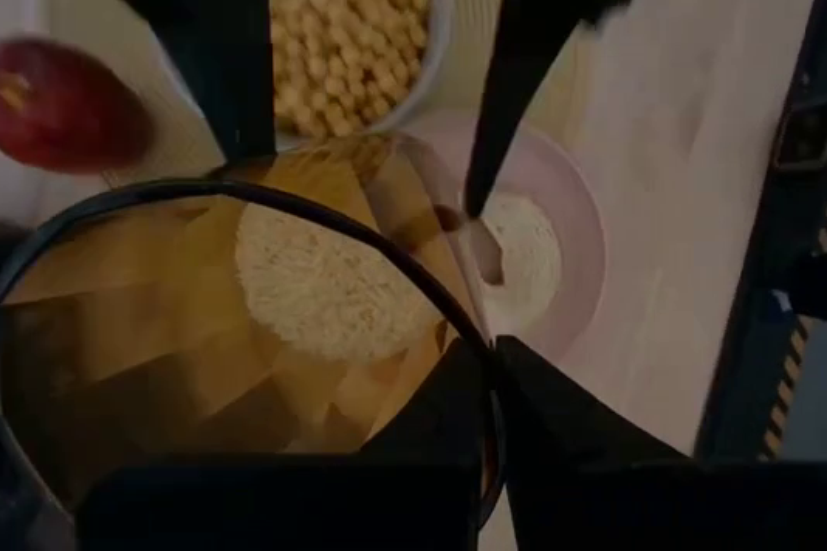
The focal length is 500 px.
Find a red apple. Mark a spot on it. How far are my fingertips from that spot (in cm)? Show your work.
Where the fingertips would meet: at (495, 364), depth ≈ 11.0 cm
Red apple: at (62, 116), depth ≈ 27.1 cm
Ahead = object depth - fingertip depth = 27.1 - 11.0 = 16.1 cm
Right of the fingertips ≈ -22.1 cm
Down from the fingertips ≈ -10.6 cm
Distance = √(ahead² + right² + down²) = √(16.1² + (-22.1)² + (-10.6)²) = 29.3 cm
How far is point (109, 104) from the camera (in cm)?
29.0
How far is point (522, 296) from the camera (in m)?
0.360
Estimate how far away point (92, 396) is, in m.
0.129
